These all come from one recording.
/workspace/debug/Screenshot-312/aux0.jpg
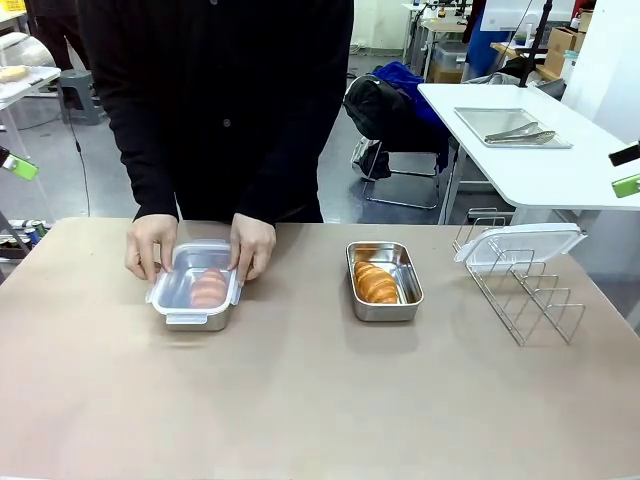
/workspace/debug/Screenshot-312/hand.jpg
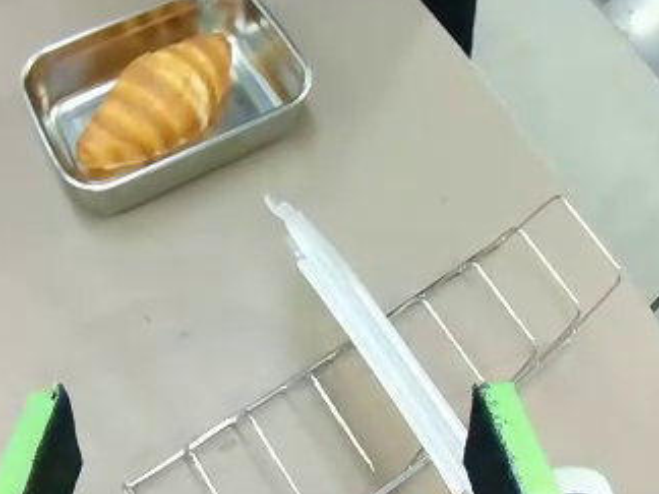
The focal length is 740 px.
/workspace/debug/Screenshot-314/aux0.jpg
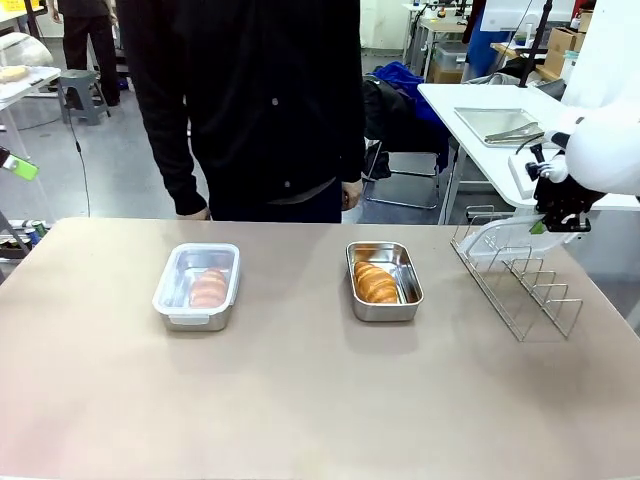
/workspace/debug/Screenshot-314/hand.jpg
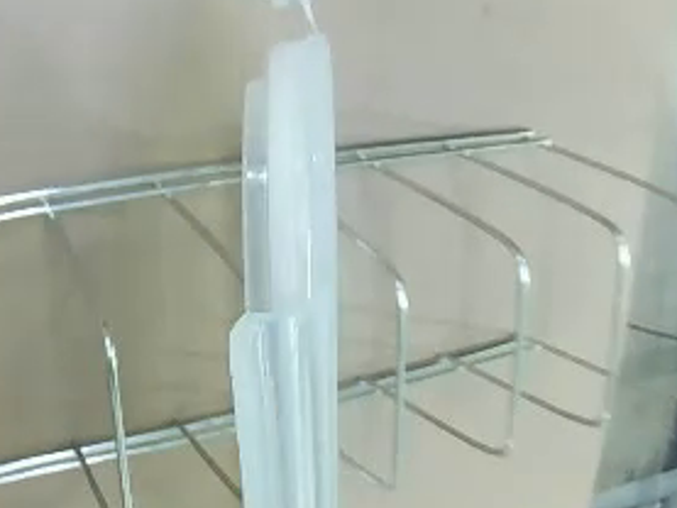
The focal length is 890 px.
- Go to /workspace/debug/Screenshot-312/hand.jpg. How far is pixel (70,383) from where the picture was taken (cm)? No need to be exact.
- About 45cm from the camera.
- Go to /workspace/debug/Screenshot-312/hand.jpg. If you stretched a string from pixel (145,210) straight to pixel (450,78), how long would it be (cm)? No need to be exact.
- It's about 26cm.
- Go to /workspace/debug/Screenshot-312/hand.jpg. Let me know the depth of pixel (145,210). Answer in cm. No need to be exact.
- It's roughly 50cm from the lens.
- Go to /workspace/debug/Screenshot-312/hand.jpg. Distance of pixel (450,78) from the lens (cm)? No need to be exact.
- About 58cm from the camera.
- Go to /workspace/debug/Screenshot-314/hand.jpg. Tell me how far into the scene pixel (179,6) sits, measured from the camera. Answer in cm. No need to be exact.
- I'd say 27cm.
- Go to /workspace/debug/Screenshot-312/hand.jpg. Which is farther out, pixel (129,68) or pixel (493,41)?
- I think pixel (493,41).
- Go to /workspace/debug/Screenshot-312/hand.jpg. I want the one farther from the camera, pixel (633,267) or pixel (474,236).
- Pixel (633,267) is further.
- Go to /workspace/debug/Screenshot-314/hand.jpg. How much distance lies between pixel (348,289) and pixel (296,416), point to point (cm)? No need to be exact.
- Approximately 20cm.
